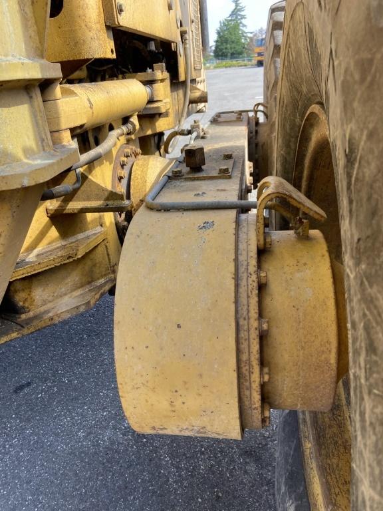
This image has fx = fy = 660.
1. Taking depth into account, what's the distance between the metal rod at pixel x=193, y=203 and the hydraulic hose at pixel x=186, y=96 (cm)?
approx 210.9 centimeters
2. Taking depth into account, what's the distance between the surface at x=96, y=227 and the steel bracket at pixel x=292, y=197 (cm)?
approx 118.2 centimeters
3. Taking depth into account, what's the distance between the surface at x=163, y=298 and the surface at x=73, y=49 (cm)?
approx 114.8 centimeters
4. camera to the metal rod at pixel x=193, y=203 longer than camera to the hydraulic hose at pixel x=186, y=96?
nope
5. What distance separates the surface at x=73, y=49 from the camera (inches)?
About 96.4 inches.
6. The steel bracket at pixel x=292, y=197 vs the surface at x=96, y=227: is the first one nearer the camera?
yep
